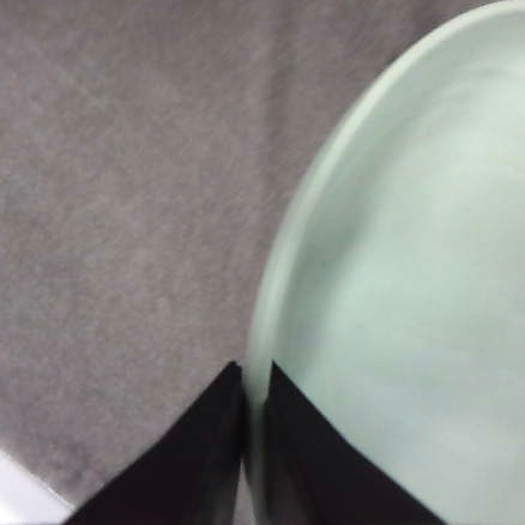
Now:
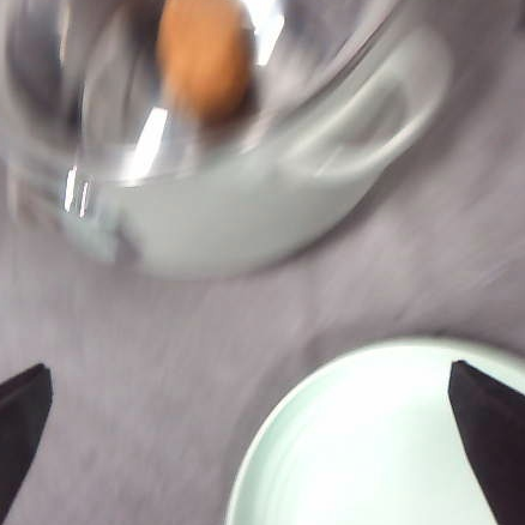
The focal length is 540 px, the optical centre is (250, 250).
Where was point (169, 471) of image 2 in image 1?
[75, 197]
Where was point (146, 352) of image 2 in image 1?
[55, 45]
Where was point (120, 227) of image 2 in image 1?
out of view
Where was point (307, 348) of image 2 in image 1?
[274, 80]
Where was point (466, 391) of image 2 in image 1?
on the gripper
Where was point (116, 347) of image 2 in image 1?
[11, 29]
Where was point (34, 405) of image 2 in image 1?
on the gripper
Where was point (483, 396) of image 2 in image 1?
on the gripper
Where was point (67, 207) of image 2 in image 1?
out of view
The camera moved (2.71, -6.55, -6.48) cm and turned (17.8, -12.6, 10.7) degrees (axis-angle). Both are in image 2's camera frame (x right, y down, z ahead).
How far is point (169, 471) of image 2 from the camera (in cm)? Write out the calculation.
Match in image 1: (75, 197)
Lens distortion: small
With the camera's turn undone = (75, 197) rotated by (-17.8, 12.6, -10.7) degrees = (206, 387)
Disparity in y = 387 - 471 = -84 px
Pixels from centre = 387 - 250 = 137 px
Depth = (focal length * move down - pixels from centre * move ahead) / disparity = (540 * (-6.55) - 137 * (-6.48)) / (-84) = (-3537 - (-887.76)) / (-84) = -2649.24 / (-84) = 31.5 cm
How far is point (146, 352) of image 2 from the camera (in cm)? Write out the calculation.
Match in image 1: (55, 45)
Lens distortion: small
With the camera's turn undone = (55, 45) rotated by (-17.8, 12.6, -10.7) degrees = (173, 252)
Disparity in y = 252 - 352 = -100 px
Pixels from centre = 252 - 250 = 2 px
Depth = (focal length * move down - pixels from centre * move ahead) / disparity = (540 * (-6.55) - 2 * (-6.48)) / (-100) = (-3537 - (-12.96)) / (-100) = -3524.04 / (-100) = 35.2 cm
